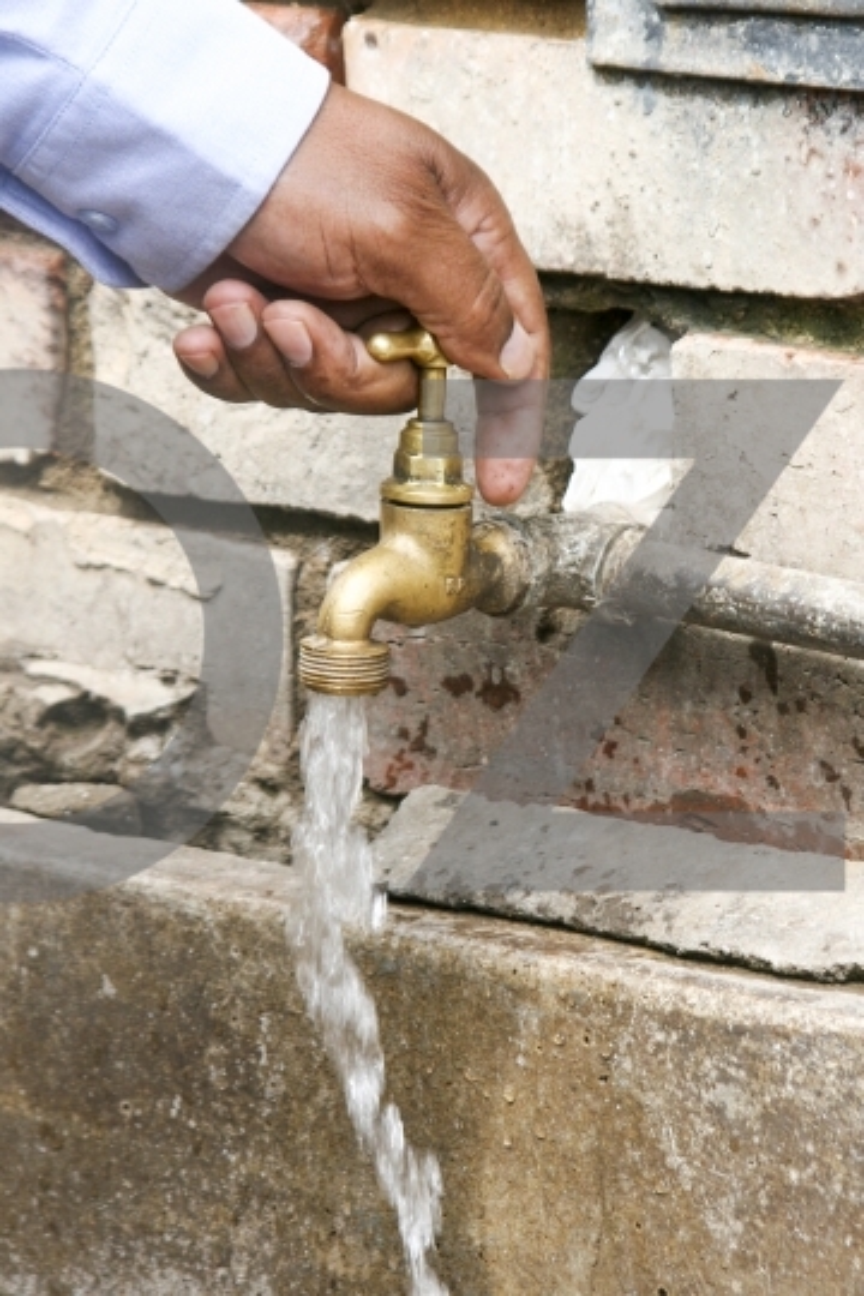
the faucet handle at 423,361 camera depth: 93.6 cm
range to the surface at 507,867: 103.9 cm
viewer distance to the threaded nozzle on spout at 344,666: 92.0 cm
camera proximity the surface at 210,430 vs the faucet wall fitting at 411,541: the faucet wall fitting at 411,541
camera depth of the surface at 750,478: 101.2 cm
